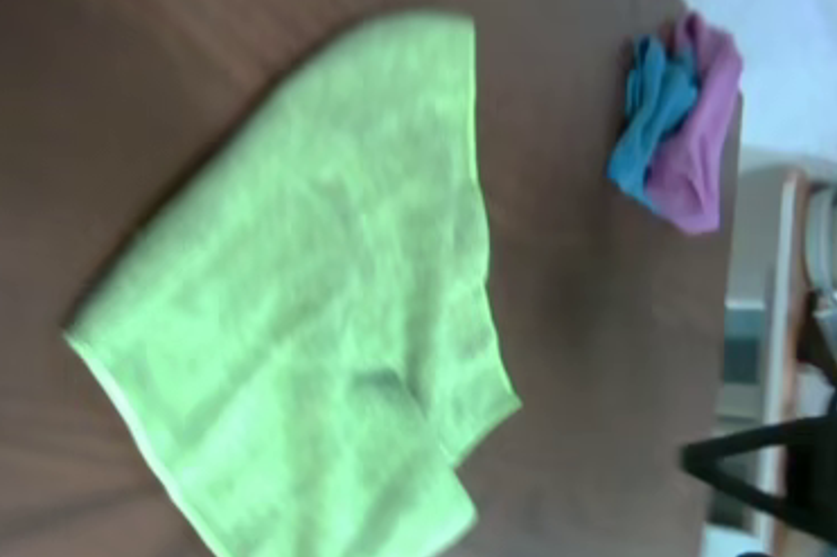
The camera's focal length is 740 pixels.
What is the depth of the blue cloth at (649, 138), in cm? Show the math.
Real size ≈ 13.7 cm
Endpoints: (636, 198), (669, 57)
Size in pixels = sqrt((669 - 636)^2 + (198 - 57)^2) = 145 px
Depth = focal length * real size / size in pixels = 740 * 13.7 / 145 = 69.9 cm
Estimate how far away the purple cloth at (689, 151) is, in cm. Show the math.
Real size ≈ 20.5 cm
Endpoints: (678, 227), (709, 26)
Size in pixels = sqrt((709 - 678)^2 + (227 - 26)^2) = 203 px
Depth = focal length * real size / size in pixels = 740 * 20.5 / 203 = 74.7 cm
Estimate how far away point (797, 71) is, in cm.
93.8
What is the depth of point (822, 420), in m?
0.36
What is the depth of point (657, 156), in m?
0.69
